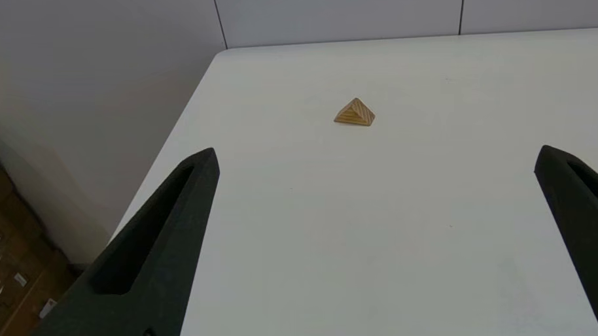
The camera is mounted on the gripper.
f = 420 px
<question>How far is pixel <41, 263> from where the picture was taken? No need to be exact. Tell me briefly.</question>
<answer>Around 47 in.</answer>
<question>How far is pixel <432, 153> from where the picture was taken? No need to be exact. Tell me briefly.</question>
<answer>Around 18 in.</answer>
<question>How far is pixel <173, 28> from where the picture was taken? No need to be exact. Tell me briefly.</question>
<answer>Around 30 in.</answer>
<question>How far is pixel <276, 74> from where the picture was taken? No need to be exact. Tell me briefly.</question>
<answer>Around 26 in.</answer>
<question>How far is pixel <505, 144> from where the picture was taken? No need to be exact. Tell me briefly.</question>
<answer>Around 18 in.</answer>
